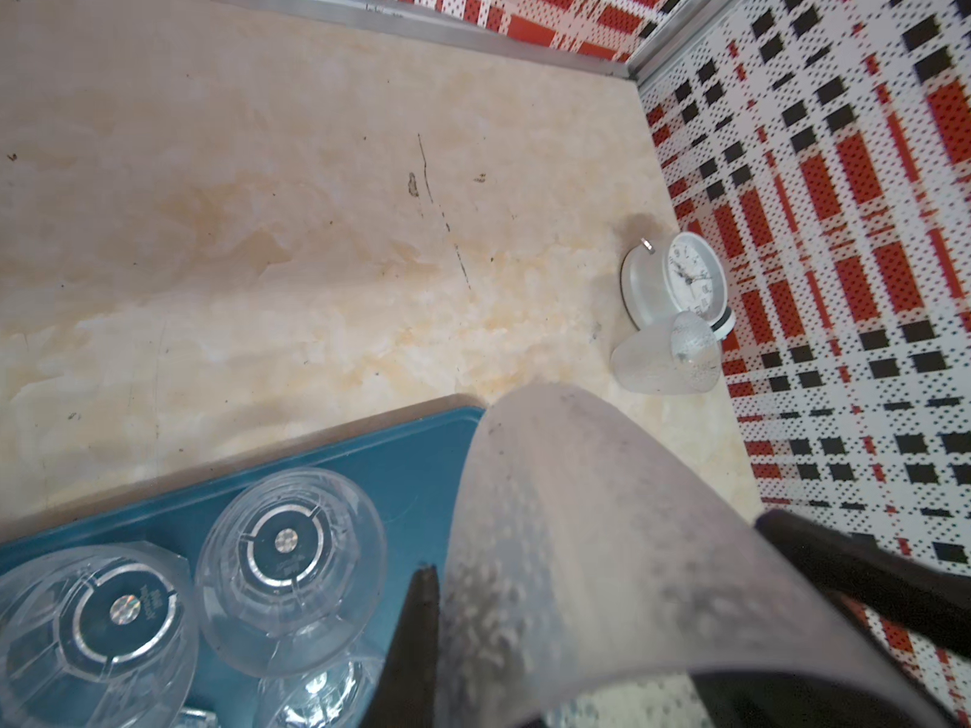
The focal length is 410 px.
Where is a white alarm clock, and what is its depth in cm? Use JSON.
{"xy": [671, 274], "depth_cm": 44.0}
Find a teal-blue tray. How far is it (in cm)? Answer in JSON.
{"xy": [404, 463], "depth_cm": 31.6}
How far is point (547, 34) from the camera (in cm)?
51.3
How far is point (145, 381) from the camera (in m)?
0.255
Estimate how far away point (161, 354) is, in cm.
26.1
